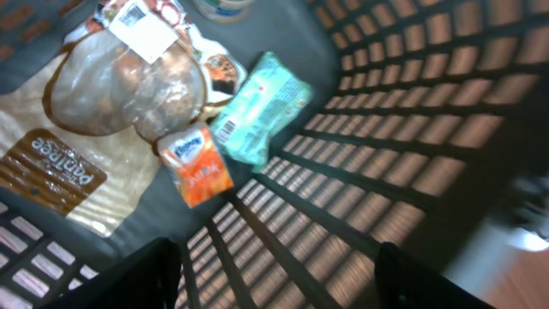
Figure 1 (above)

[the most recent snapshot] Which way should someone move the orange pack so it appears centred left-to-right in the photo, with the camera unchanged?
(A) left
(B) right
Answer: B
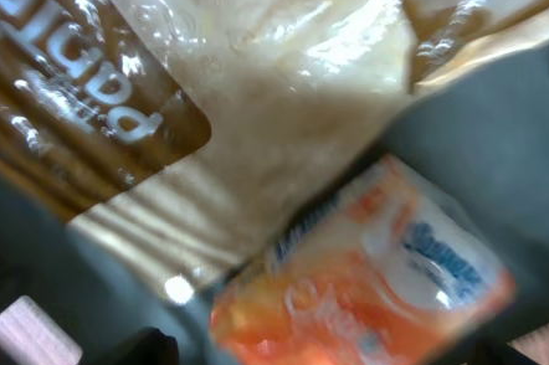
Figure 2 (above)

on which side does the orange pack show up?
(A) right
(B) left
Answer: A
